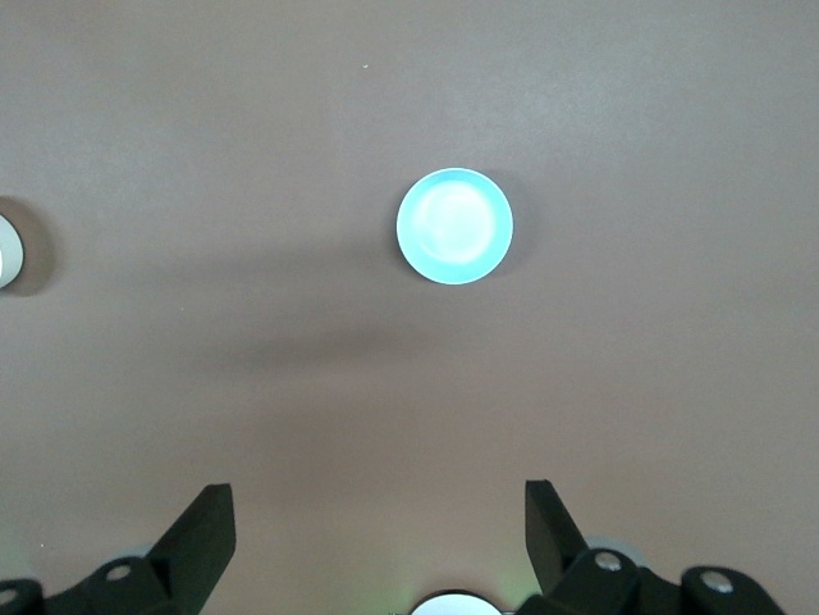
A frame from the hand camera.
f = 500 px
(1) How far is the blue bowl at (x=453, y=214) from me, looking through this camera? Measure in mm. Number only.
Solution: 547
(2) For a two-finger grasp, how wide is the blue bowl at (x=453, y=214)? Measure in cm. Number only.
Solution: 12.5
